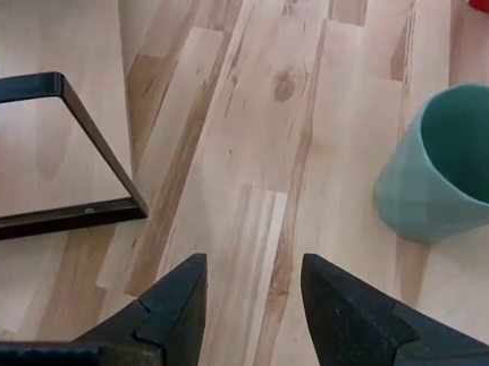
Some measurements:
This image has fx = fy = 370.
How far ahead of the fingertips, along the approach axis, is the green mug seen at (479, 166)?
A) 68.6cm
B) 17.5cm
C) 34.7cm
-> B
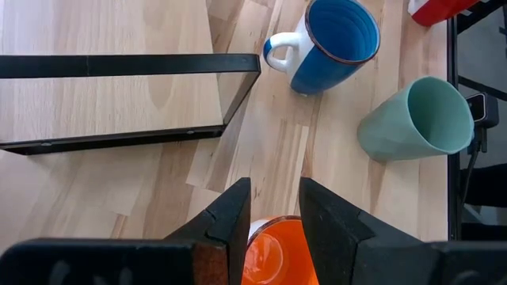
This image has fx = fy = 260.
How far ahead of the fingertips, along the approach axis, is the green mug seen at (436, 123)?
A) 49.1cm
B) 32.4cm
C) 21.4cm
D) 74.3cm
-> C
